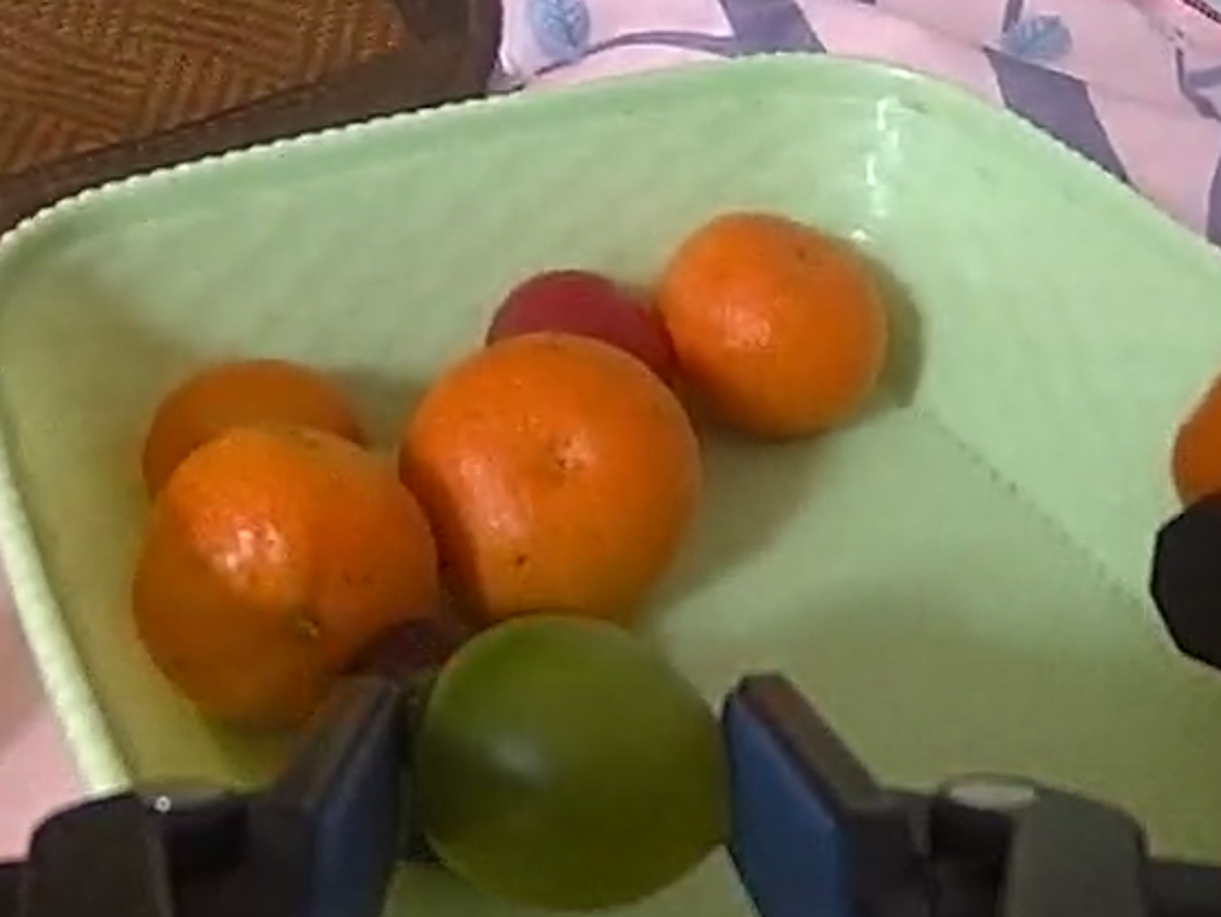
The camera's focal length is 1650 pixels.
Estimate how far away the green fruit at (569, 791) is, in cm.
14.5
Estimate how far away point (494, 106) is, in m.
0.254
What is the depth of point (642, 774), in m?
0.137
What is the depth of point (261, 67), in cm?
33.9
